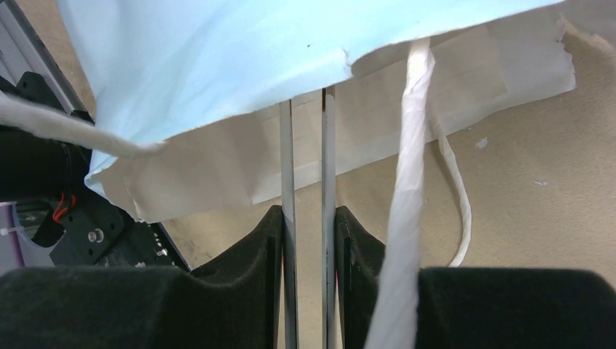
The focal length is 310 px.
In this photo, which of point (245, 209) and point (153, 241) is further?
point (153, 241)

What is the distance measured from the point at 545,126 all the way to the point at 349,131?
4.34 inches

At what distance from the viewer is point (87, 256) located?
11.58 inches

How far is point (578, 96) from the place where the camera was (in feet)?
0.54

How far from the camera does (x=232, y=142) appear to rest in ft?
0.72

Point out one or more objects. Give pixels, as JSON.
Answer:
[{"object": "twisted white cord handle", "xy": [407, 182]}]

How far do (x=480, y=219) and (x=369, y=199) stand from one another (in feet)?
0.22

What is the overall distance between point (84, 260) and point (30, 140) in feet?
0.39

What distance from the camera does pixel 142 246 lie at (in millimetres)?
278

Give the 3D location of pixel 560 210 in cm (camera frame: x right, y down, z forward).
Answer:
(13.4, 1.7, 16.9)

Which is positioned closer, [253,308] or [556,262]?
[253,308]

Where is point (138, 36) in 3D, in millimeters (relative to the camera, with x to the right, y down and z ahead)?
(-84, -68, 149)

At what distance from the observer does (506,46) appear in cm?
16.6

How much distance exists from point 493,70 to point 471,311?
0.18 meters

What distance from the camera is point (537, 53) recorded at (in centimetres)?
16.7

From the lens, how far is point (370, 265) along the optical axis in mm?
79

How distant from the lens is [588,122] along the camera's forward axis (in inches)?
6.39

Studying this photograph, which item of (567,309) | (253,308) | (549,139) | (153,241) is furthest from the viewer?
(153,241)
